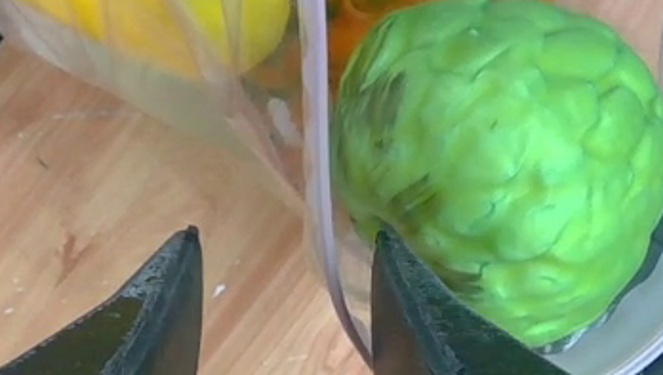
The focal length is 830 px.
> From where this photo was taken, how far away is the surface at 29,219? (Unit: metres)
Around 0.380 m.
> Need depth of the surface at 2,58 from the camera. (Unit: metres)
That's 0.389 m.
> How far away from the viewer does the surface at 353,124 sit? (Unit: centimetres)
It's 15.5 cm away.
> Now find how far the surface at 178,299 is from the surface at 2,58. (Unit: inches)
About 12.5 in.
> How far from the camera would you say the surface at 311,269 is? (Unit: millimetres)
398 mm or so.
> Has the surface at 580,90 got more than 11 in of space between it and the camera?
no
